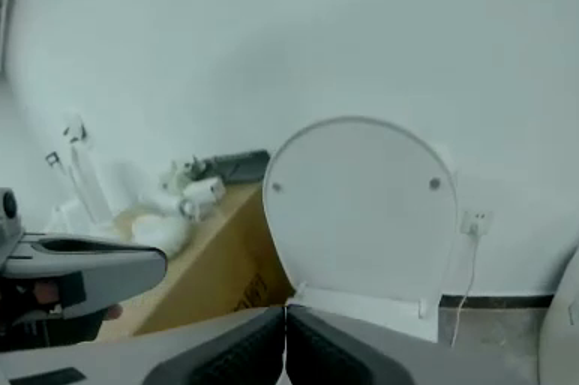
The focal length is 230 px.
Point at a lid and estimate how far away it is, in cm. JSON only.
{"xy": [363, 204], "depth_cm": 39.4}
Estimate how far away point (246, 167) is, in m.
0.725
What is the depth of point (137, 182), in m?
1.123
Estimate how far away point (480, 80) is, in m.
0.385
